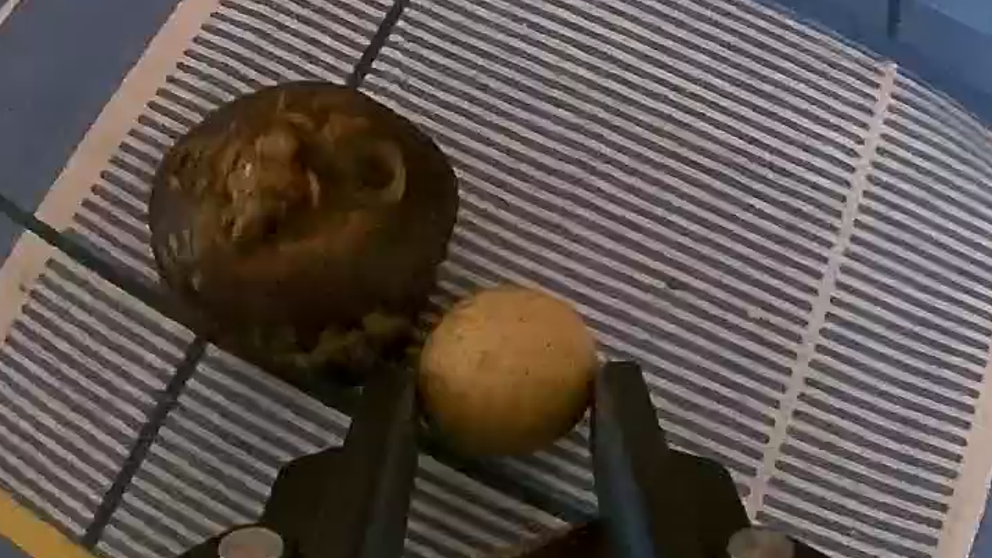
Operator: Estimate the tan round fruit @ column 508, row 364's real width, not how big it looks in the image. Give it in centimeters. Format: JSON
Robot: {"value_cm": 2.5}
Operator: how far away is the tan round fruit @ column 508, row 364 from the camera in this shot
Give it in centimeters. Format: JSON
Robot: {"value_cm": 11.6}
